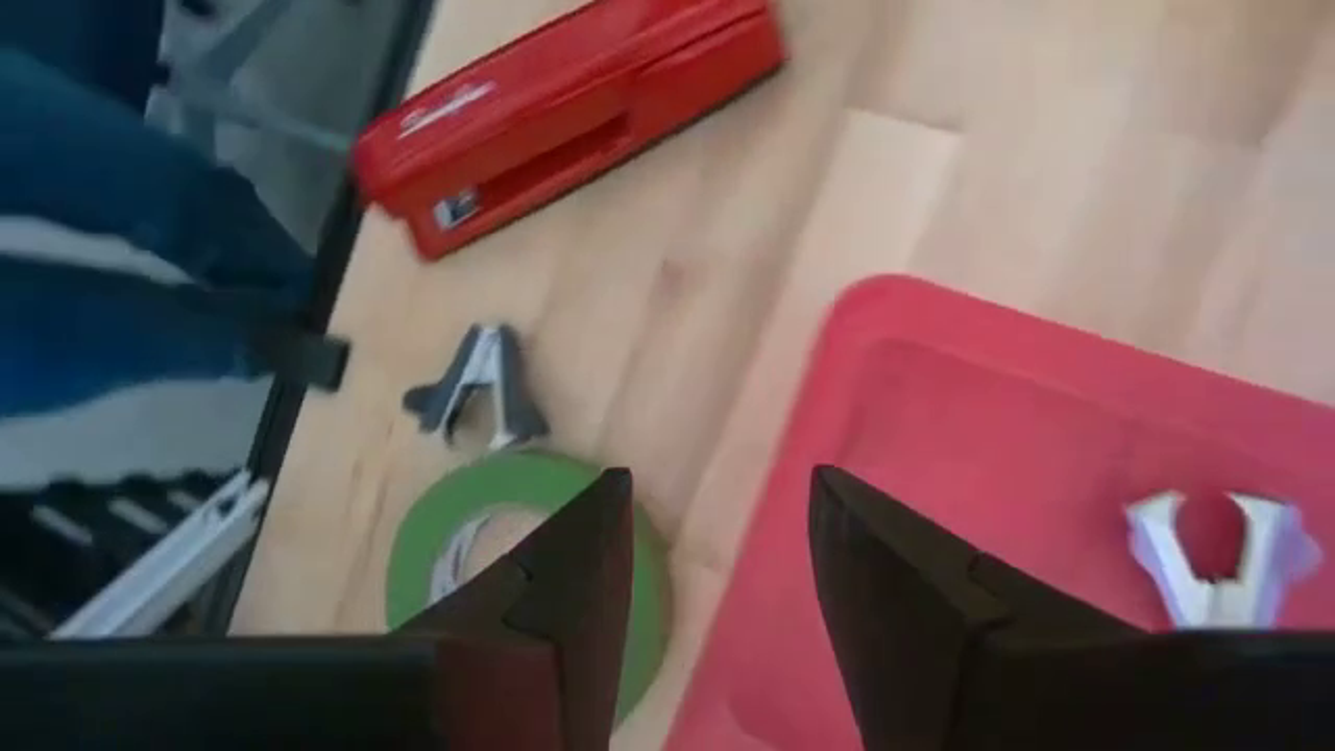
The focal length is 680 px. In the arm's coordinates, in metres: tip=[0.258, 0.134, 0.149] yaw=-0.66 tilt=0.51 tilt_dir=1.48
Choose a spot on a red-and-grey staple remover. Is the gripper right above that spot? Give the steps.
Red-and-grey staple remover: at (1208, 547)
Spot straight below the gripper: (809, 455)
Offset right in the picture ≈ 0.130 m
Offset up in the picture ≈ -0.029 m
Picture right, in the arm's axes = (cos(yaw), sin(yaw)) = (cos(-0.66), sin(-0.66)) = (0.790, -0.613)
Picture up, in the arm's axes = (-sin(yaw), cos(yaw)) = (0.613, 0.790)
Move = offset right × picture right + offset up × picture up = 0.130 × (0.790, -0.613) + (-0.029) × (0.613, 0.790) = (0.085, -0.103) m
Target = tip + move = (0.258, 0.134) + (0.085, -0.103) = (0.343, 0.031) m
Distance to move = √(0.085² + (-0.103)²) = 0.134 m
Lined up (within 0.02 m)? 0.134 ≥ 0.02, so no
